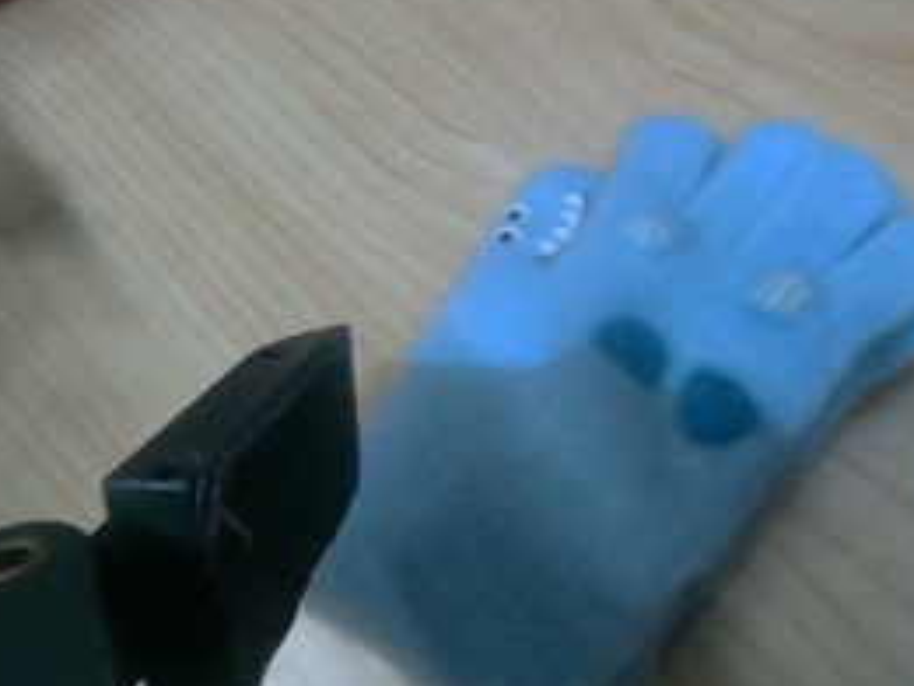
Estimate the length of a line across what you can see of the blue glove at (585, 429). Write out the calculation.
Real size ≈ 13.1 cm
Opposite edges: (386, 653), (840, 144)
Size in the image = sqrt((840 - 386)^2 + (653 - 144)^2) = 682 px
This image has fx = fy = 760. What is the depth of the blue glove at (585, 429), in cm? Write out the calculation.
Distance from the camera = focal length * real size / size in the image = 760 * 13.1 / 682 = 14.6 cm
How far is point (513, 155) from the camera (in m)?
0.188
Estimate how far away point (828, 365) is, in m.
0.141
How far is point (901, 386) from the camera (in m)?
0.151
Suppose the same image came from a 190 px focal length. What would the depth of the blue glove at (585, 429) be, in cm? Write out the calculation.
Distance from the camera = focal length * real size / size in the image = 190 * 13.1 / 682 = 3.6 cm
